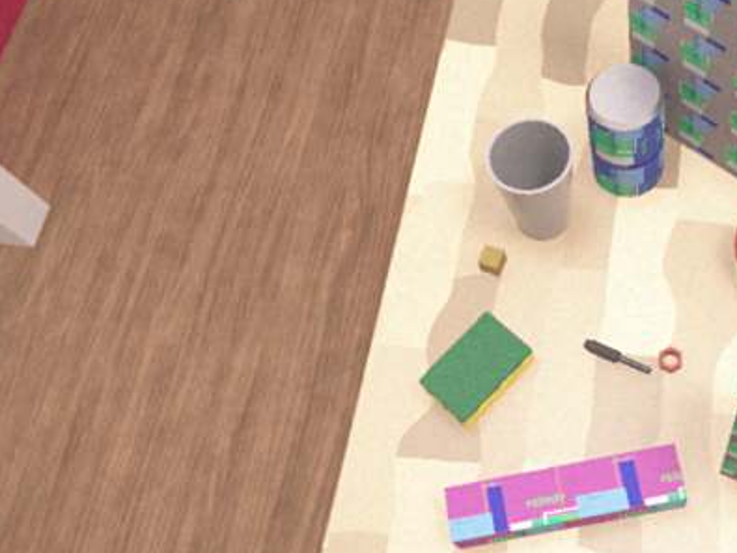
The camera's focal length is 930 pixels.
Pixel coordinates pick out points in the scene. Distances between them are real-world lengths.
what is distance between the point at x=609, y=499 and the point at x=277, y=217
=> 1.267 meters
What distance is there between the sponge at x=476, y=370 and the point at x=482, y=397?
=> 0.024 meters
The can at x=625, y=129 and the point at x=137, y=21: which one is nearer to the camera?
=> The can at x=625, y=129
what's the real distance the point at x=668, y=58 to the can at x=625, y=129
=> 0.077 meters
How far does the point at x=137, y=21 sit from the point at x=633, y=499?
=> 1.835 meters
